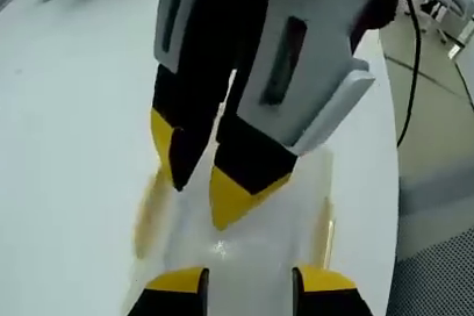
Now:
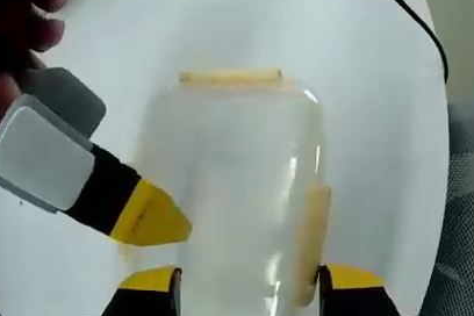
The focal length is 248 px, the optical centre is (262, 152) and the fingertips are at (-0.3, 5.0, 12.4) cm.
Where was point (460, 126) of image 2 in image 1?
[408, 193]
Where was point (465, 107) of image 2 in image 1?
[414, 179]
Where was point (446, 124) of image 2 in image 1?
[398, 190]
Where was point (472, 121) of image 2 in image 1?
[419, 188]
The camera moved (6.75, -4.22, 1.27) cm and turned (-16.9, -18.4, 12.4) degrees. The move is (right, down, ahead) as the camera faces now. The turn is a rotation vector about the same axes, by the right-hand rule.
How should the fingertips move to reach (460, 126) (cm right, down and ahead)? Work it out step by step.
Same point in image 1: (408, 193)
Lens distortion: too large to triangulate
Depth ≈ 16.6 cm
Right of the camera ≈ 17.7 cm
Down from the camera ≈ -2.4 cm
Offset = (right, down, depth) - fingertips = (17.7, -2.4, 16.6) - (-0.3, 5.0, 12.4) = (18.0, -7.4, 4.2) cm
If I closed now, would that point be between the fingertips? no
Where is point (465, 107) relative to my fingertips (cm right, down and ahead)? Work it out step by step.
Same point in image 1: (414, 179)
Lens distortion: too large to triangulate
Depth ≈ 15.5 cm
Right of the camera ≈ 17.4 cm
Down from the camera ≈ -3.9 cm
Offset = (right, down, depth) - fingertips = (17.4, -3.9, 15.5) - (-0.3, 5.0, 12.4) = (17.7, -8.9, 3.1) cm
If I closed now, would that point be between the fingertips? no
